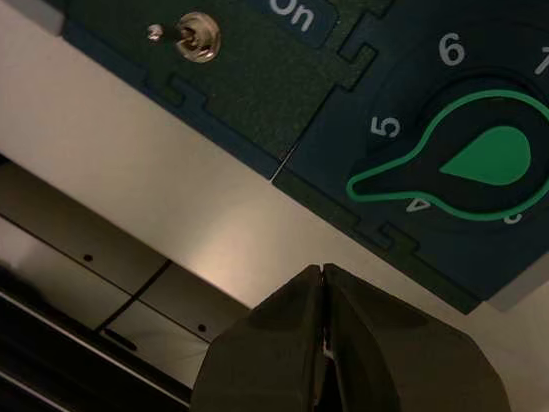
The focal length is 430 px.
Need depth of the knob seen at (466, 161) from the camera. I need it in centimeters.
Depth: 12.5 cm.
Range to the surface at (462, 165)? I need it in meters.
That's 0.126 m.
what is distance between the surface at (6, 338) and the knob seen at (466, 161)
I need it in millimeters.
Around 373 mm.
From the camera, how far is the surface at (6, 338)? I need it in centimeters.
Close to 35.1 cm.
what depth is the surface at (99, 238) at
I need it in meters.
About 0.501 m from the camera.
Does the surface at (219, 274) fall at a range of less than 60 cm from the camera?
yes
